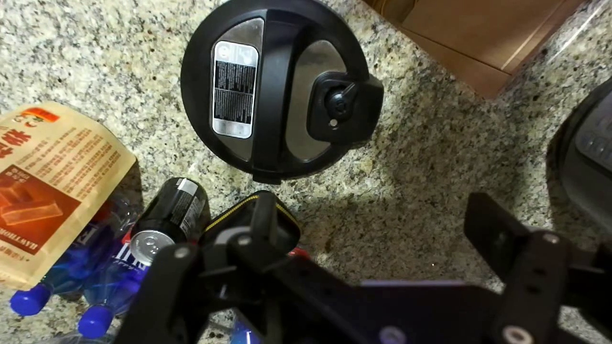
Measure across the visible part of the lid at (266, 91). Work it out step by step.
Actual span ≈ 21.6 cm
Edge pixels: (200, 138), (352, 32)
Span in pixels = √((352 − 200)² + (138 − 32)²) = 185 px
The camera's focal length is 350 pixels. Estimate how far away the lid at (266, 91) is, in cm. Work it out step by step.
Distance = focal length × actual span / span in pixels = 350 × 21.6 / 185 = 40.9 cm
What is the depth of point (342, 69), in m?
0.386
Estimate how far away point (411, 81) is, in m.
0.439
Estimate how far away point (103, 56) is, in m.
0.418
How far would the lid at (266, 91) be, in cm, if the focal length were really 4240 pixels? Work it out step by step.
Distance = focal length × actual span / span in pixels = 4240 × 21.6 / 185 = 495.0 cm
